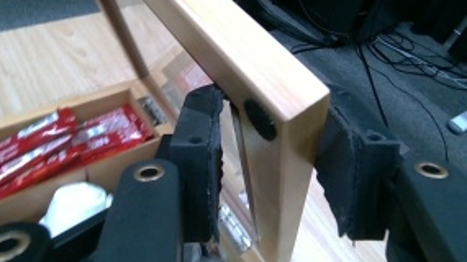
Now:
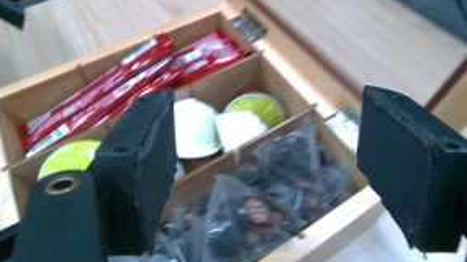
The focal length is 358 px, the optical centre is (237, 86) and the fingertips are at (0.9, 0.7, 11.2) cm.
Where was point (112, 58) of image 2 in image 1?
[7, 130]
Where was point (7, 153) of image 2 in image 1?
out of view
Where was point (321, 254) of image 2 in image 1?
out of view
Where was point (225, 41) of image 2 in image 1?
[130, 119]
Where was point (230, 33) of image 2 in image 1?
[136, 111]
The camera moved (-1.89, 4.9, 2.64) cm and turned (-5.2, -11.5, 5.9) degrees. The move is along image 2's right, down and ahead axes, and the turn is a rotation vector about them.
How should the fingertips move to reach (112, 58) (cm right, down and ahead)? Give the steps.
Match in image 1: (7, 130)
Lens distortion: small
Corrected for the turn = (7, 130) rotated by (5.2, 11.5, -5.9) degrees = (103, 112)
Parallax in y = 112 - 58 = 54 px
Pixels from centre = 112 - 86 = 26 px
Depth = (focal length * move down - pixels from centre * move ahead) / parallax = (358 * 4.9 - 26 * 2.64) / 54 = (1754.2 - 68.64) / 54 = 1685.56 / 54 = 31.2 cm
Right of the camera = (x - centre x) * depth / focal length = (112 - 237) * 31.2 / 358 = -10.9 cm
Down from the camera = (y - centre y) * depth / focal length = (58 - 86) * 31.2 / 358 = -2.4 cm
Offset = (right, down, depth) - fingertips = (-10.9, -2.4, 31.2) - (0.9, 0.7, 11.2) = (-11.8, -3.1, 20.0) cm
If I closed now, would that point be between the fingertips? no
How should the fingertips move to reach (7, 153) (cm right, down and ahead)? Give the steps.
Match in image 1: out of view, so can't triangulate
Depth: about 24.9 cm
Right of the camera: about -16.2 cm
Down from the camera: about 4.7 cm
Offset = (right, down, depth) - fingertips = (-16.2, 4.7, 24.9) - (0.9, 0.7, 11.2) = (-17.1, 4.0, 13.7) cm
If I closed now, would that point be between the fingertips? no
